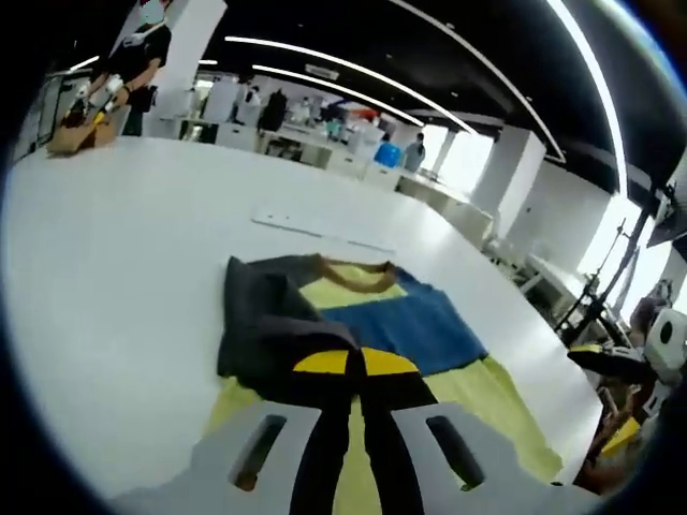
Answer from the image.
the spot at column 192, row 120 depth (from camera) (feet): 4.9
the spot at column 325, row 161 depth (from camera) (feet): 7.3
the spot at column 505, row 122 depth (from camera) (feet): 10.9
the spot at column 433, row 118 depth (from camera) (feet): 18.2
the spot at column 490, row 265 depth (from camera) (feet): 2.2
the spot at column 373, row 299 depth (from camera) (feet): 1.0
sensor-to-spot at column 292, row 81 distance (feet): 15.3
